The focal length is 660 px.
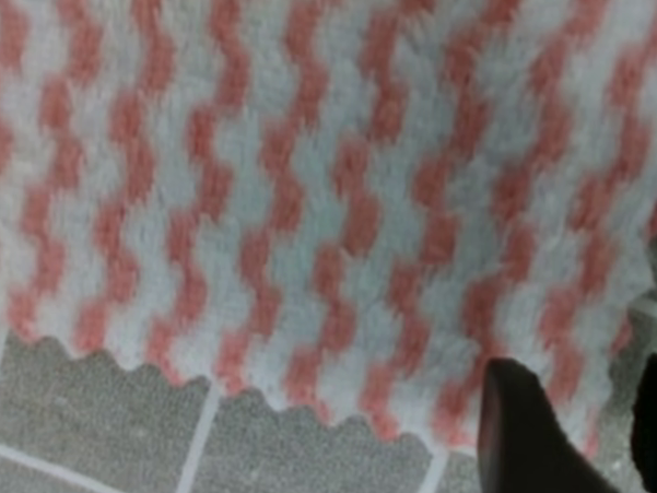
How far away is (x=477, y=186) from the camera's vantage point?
0.436ft

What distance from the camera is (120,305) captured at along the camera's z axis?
5.76 inches

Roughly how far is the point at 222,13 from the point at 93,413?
0.303 feet

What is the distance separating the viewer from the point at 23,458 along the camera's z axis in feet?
0.515

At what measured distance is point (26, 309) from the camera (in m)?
0.149

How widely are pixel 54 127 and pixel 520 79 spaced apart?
9.5 centimetres

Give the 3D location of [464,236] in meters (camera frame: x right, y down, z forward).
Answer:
(0.027, -0.002, 0.135)

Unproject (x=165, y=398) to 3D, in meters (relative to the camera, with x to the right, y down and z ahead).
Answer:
(-0.037, 0.034, 0.149)

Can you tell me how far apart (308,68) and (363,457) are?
0.275 feet

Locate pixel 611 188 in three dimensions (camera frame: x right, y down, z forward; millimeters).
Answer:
(55, -11, 130)

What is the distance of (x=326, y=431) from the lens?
146 mm

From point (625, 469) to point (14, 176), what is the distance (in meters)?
0.144

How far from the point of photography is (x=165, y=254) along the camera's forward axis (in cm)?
14.3

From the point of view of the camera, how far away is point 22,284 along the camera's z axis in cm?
14.8

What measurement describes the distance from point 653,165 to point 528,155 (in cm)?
2.3

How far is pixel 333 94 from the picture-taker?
0.133 metres

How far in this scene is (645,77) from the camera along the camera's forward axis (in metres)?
0.126

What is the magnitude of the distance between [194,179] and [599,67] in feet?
0.269
